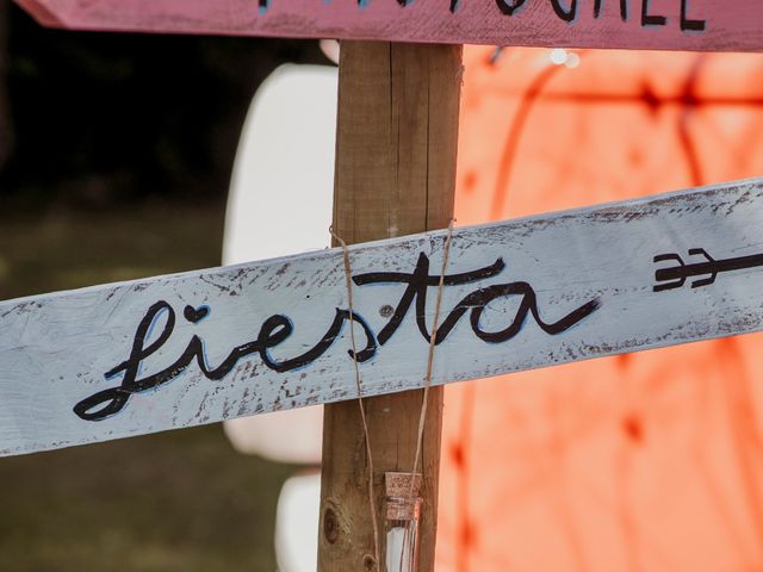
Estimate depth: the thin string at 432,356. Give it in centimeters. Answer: That's 98.6 centimeters.
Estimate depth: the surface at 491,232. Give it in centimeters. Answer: That's 98.3 centimeters.
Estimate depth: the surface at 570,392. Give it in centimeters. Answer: That's 127.8 centimeters.
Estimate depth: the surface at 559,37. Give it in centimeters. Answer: That's 95.4 centimeters.
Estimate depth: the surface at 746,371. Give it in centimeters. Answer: That's 120.7 centimeters.
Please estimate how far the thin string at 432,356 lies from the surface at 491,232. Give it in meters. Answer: ~0.080 meters
